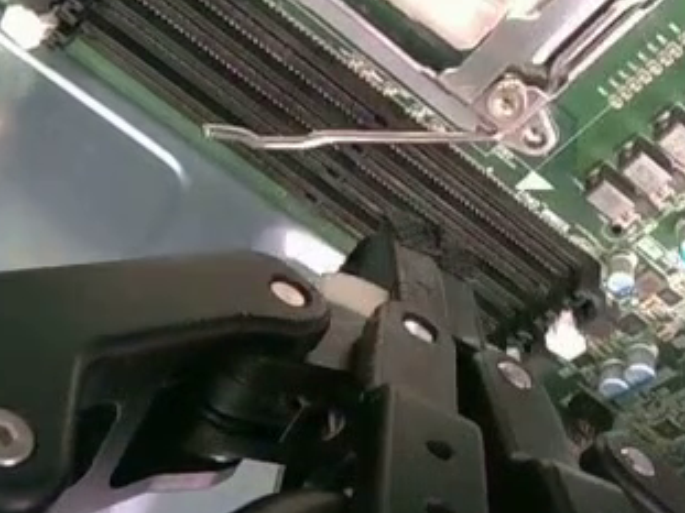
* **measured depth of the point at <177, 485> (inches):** 4.2
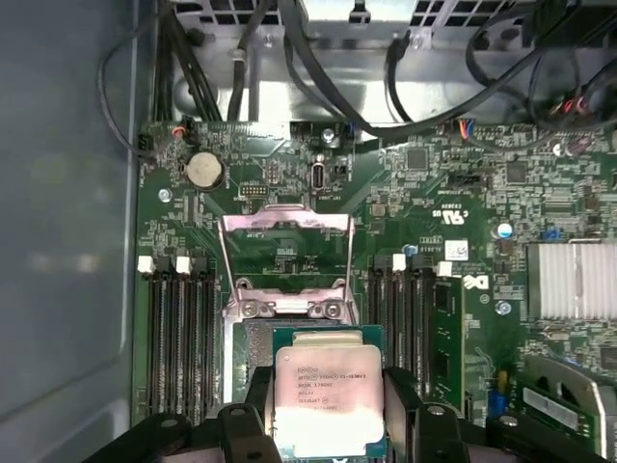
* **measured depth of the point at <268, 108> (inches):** 9.5
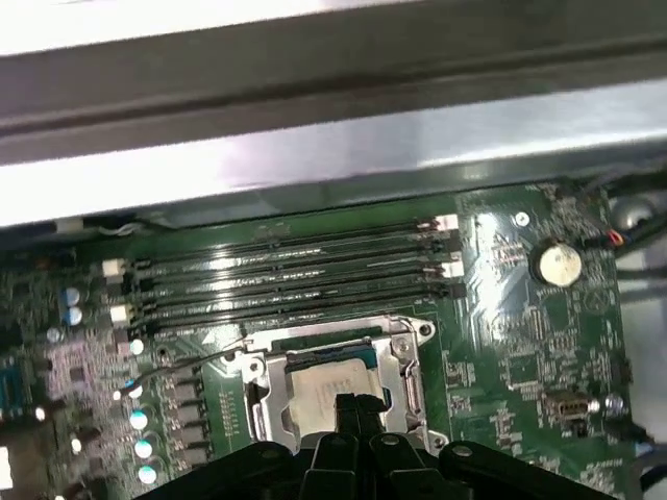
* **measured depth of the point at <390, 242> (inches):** 7.7
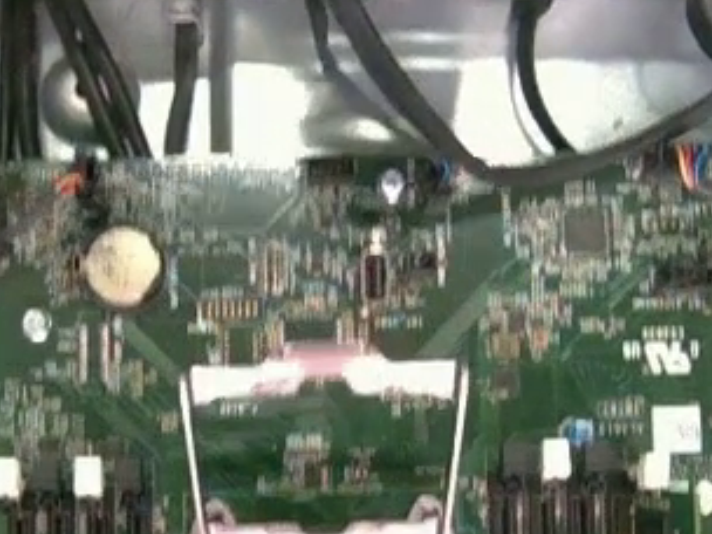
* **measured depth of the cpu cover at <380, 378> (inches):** 9.6
